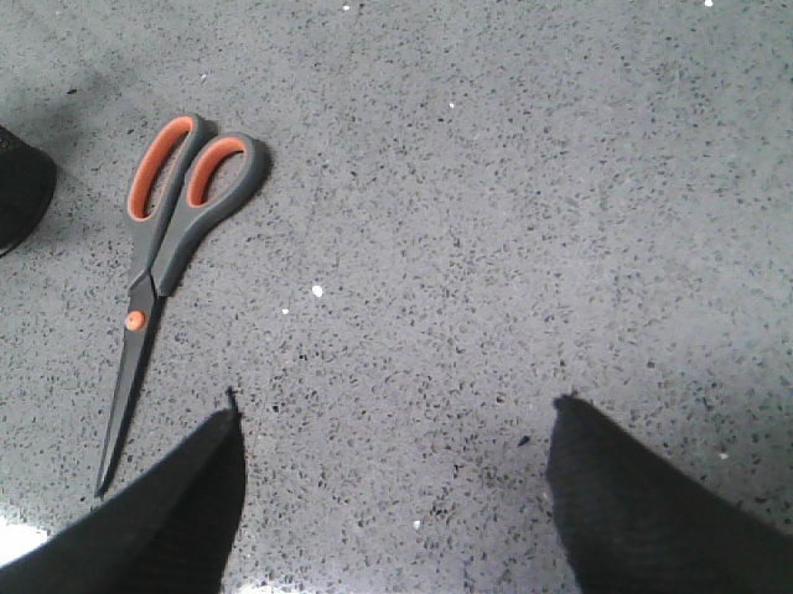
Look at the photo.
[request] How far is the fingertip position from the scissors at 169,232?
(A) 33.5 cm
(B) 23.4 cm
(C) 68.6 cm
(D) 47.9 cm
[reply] B
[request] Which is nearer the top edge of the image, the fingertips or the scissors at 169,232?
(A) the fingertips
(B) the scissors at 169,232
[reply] B
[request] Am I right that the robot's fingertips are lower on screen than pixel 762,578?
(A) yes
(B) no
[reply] B
